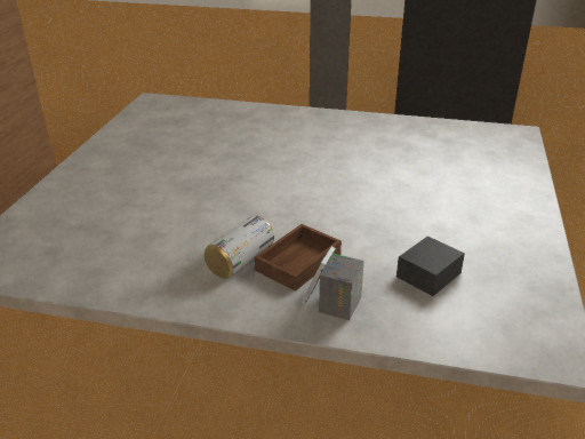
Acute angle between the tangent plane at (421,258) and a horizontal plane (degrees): 0
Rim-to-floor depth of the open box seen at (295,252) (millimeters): 24
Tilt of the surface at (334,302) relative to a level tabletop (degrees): 90
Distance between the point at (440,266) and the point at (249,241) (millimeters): 326
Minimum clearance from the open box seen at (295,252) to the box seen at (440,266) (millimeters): 113
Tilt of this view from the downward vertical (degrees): 57
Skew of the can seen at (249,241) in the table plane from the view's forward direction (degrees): 37
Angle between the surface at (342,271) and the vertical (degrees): 90
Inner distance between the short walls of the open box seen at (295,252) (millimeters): 121
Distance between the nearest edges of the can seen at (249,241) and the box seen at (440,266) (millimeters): 226
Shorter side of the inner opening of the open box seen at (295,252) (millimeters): 78
